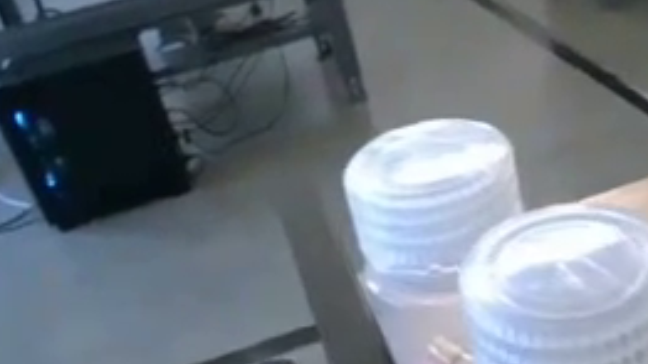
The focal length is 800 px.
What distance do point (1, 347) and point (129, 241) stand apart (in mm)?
499

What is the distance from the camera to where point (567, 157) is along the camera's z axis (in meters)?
2.27

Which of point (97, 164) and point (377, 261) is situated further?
point (97, 164)

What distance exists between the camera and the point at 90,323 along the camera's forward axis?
2.19 m

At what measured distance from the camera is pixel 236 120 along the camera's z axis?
124.50 inches

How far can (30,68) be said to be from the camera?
260.4cm

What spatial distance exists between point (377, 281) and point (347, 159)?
8.187 feet

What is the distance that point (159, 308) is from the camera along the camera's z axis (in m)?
2.16

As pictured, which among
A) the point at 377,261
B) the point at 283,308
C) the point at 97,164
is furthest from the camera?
the point at 97,164

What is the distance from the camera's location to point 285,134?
293.4cm

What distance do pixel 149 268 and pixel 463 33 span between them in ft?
5.69

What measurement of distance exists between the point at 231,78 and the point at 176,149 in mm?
803

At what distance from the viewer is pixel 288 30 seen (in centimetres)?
301.8

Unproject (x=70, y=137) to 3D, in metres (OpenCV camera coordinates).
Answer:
(-0.786, -0.131, 2.661)

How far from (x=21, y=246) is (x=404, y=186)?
108.55 inches

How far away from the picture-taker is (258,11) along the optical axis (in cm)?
318.8

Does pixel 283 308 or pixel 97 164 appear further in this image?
pixel 97 164

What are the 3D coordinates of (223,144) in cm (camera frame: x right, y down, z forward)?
(-35.3, -12.7, 300.9)

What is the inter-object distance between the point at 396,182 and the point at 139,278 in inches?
88.80

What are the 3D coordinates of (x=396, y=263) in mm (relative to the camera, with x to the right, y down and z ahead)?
(14, 15, 149)

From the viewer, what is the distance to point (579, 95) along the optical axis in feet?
8.54

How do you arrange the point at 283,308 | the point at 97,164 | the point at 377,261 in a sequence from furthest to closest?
the point at 97,164, the point at 283,308, the point at 377,261

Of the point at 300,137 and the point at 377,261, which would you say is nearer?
the point at 377,261
